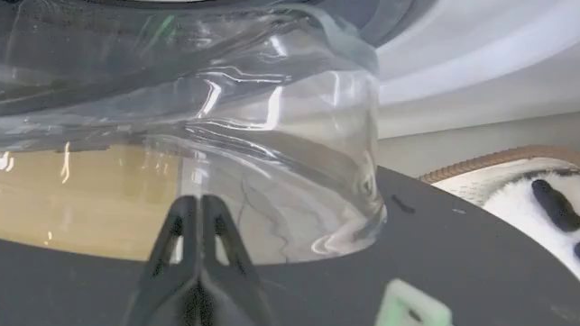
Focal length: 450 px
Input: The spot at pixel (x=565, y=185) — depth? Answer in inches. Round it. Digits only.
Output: 17
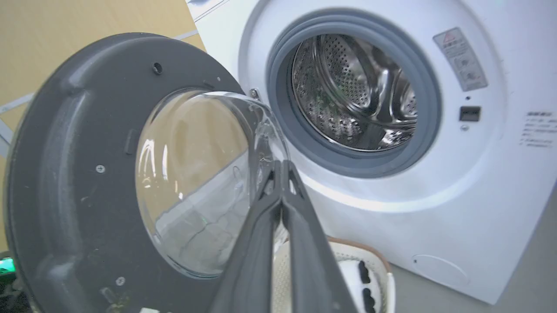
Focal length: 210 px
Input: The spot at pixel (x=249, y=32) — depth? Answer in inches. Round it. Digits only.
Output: 17
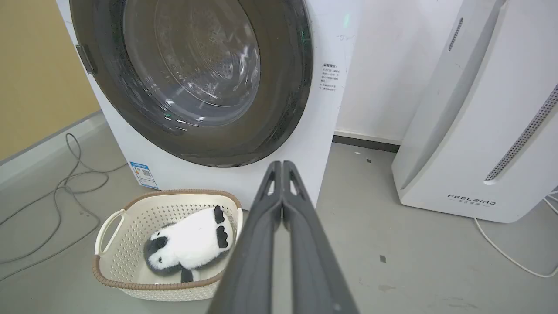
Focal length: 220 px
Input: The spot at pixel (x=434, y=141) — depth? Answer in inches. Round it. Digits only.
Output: 24
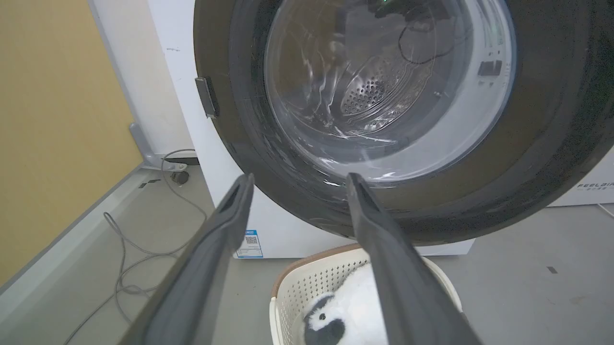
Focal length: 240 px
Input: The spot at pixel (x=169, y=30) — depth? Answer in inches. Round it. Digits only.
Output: 13
